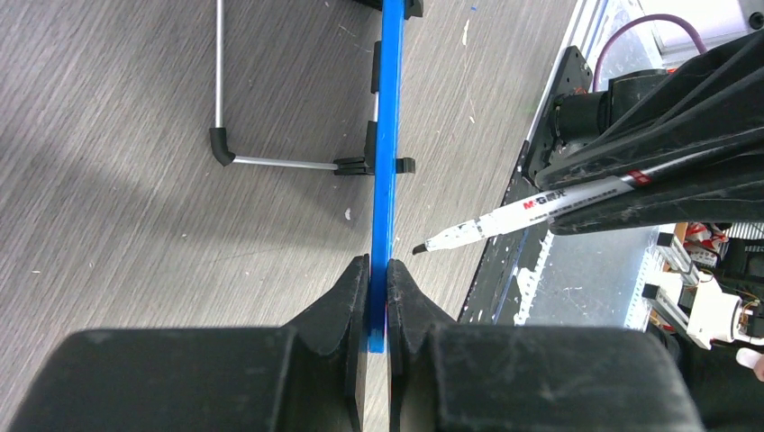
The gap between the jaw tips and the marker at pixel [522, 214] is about 5.8 centimetres.
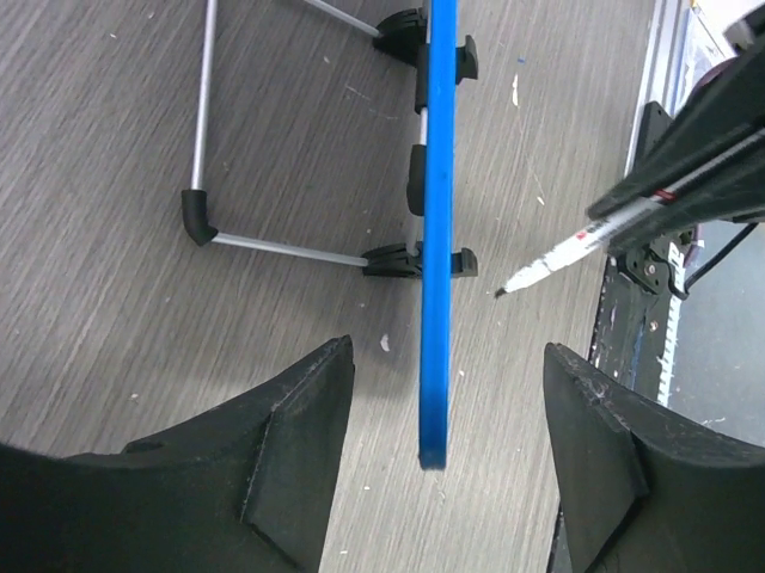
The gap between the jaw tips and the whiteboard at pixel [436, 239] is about 5.1 centimetres.
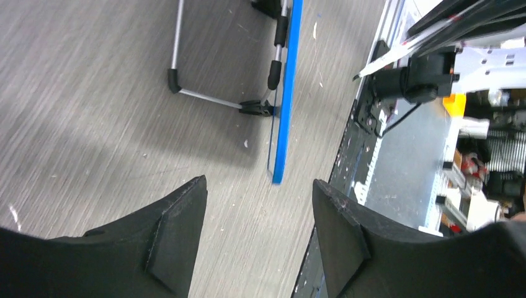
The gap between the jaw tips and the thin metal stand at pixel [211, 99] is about 20.1 centimetres.
